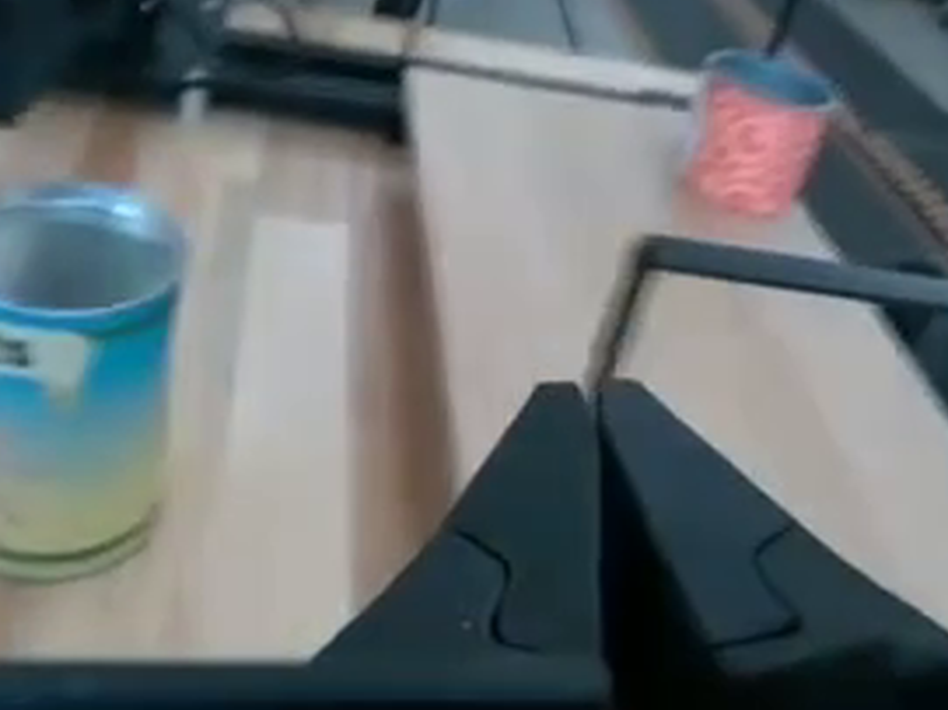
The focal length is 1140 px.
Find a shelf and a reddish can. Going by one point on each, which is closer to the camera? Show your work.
Shelf: pixel (676, 309), depth: about 45.9 cm
Reddish can: pixel (760, 134), depth: about 53.2 cm
Compare the depths: 45.9 < 53.2
Closer: shelf
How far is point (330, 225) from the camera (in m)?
0.55
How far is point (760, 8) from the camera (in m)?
3.66
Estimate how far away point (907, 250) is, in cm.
257.7
